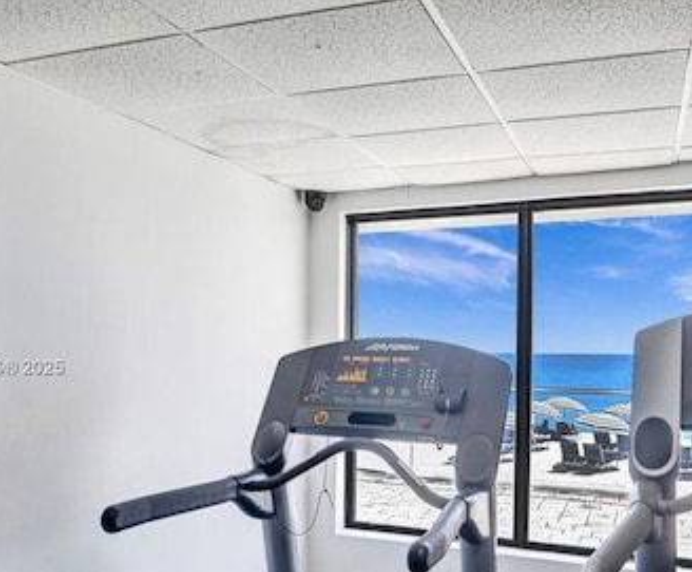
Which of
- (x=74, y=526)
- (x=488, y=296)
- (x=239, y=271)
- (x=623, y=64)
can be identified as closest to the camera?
(x=623, y=64)

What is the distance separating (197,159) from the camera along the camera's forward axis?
9.48ft

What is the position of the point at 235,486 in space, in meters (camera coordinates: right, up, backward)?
(-0.34, -0.64, -2.15)

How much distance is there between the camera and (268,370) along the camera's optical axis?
3247mm

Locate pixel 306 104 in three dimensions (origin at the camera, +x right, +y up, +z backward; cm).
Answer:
(-11, 58, -235)

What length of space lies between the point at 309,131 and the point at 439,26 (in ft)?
3.13

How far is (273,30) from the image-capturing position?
6.02 feet

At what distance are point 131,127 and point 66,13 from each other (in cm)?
77

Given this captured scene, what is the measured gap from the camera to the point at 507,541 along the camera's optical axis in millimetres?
3044

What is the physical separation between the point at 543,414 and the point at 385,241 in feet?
4.34

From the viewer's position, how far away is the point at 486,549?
6.92 ft

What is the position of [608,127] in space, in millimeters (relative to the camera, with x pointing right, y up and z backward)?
(955, 568, -2374)

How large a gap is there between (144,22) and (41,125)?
0.61 m

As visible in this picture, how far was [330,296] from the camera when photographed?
354 centimetres

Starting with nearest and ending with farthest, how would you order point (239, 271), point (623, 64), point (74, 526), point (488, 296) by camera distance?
1. point (623, 64)
2. point (74, 526)
3. point (239, 271)
4. point (488, 296)

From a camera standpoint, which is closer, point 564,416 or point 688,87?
point 688,87

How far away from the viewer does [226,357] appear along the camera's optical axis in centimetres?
298

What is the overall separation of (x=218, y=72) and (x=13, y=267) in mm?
813

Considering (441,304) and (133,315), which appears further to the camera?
(441,304)

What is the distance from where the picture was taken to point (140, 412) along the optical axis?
8.28ft

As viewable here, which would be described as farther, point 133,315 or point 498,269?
point 498,269

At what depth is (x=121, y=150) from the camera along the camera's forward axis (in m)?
2.54

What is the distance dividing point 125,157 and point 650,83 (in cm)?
176
